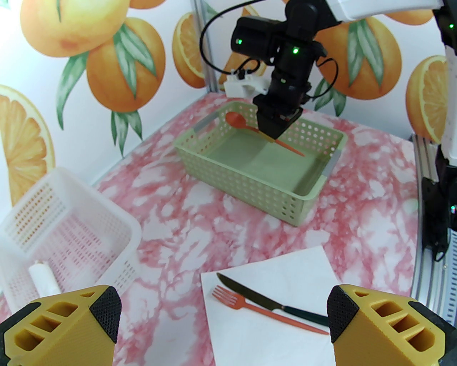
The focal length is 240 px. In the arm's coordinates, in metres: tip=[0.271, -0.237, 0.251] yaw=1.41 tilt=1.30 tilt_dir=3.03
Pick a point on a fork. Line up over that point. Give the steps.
Fork: at (230, 299)
Spot straight below the gripper: (243, 352)
Error right in the image ≈ -0.012 m
Error up in the image ≈ 0.083 m
Image right, in the arm's axes = (cos(yaw), sin(yaw)) = (cos(1.41), sin(1.41)) = (0.160, 0.987)
Image up, in the arm's axes = (-sin(yaw), cos(yaw)) = (-0.987, 0.160)
Move = error right × image right + error up × image up = -0.012 × (0.160, 0.987) + 0.083 × (-0.987, 0.160) = (-0.084, 0.001) m
New position = tip + move = (0.271, -0.237) + (-0.084, 0.001) = (0.187, -0.236) m
Distance to move = √((-0.084)² + 0.001²) = 0.084 m
Already lined up (within 0.02 m)? 0.084 ≥ 0.02, so no
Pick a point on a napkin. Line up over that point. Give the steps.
Napkin: at (300, 280)
Spot straight below the gripper: (243, 352)
Error right in the image ≈ 0.092 m
Error up in the image ≈ 0.099 m
Image right, in the arm's axes = (cos(yaw), sin(yaw)) = (cos(1.41), sin(1.41)) = (0.160, 0.987)
Image up, in the arm's axes = (-sin(yaw), cos(yaw)) = (-0.987, 0.160)
Move = error right × image right + error up × image up = 0.092 × (0.160, 0.987) + 0.099 × (-0.987, 0.160) = (-0.083, 0.107) m
New position = tip + move = (0.271, -0.237) + (-0.083, 0.107) = (0.188, -0.130) m
Distance to move = √((-0.083)² + 0.107²) = 0.135 m
Already lined up (within 0.02 m)? 0.135 ≥ 0.02, so no
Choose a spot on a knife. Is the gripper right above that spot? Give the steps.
Knife: at (250, 294)
Spot straight below the gripper: (243, 352)
Error right in the image ≈ 0.015 m
Error up in the image ≈ 0.089 m
Image right, in the arm's axes = (cos(yaw), sin(yaw)) = (cos(1.41), sin(1.41)) = (0.160, 0.987)
Image up, in the arm's axes = (-sin(yaw), cos(yaw)) = (-0.987, 0.160)
Move = error right × image right + error up × image up = 0.015 × (0.160, 0.987) + 0.089 × (-0.987, 0.160) = (-0.085, 0.029) m
New position = tip + move = (0.271, -0.237) + (-0.085, 0.029) = (0.186, -0.208) m
Distance to move = √((-0.085)² + 0.029²) = 0.090 m
Lined up (within 0.02 m)? 0.090 ≥ 0.02, so no
